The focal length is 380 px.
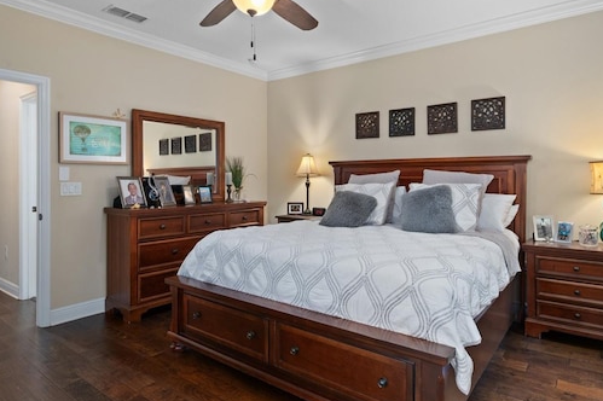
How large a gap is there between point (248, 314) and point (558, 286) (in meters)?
2.35

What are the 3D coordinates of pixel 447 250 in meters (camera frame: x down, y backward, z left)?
(0.30, -2.24, -0.87)

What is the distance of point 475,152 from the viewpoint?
3.73 m

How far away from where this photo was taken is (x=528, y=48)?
3.37 meters

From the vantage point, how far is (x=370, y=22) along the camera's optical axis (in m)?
3.56

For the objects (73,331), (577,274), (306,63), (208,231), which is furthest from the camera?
(306,63)

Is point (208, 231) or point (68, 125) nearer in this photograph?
point (68, 125)

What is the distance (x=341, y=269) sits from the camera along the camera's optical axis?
2.03 m

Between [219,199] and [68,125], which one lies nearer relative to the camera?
[68,125]

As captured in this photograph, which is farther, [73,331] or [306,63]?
[306,63]

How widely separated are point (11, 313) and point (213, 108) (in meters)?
2.89

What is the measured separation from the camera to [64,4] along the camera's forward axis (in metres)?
3.28

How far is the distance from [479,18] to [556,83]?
36.3 inches

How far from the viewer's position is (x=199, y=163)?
14.9 ft

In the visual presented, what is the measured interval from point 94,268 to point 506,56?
4.42 m

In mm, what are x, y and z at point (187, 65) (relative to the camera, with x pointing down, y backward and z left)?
(-1574, -4413, 1317)

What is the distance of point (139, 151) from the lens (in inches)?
156

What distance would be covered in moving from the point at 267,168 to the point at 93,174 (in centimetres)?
236

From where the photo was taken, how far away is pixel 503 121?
354 centimetres

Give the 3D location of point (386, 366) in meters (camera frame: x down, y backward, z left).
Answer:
(0.76, -1.78, -0.39)

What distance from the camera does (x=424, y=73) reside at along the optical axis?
13.2ft

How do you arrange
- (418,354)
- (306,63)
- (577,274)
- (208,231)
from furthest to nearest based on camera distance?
(306,63), (208,231), (577,274), (418,354)

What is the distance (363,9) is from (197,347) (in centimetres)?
304
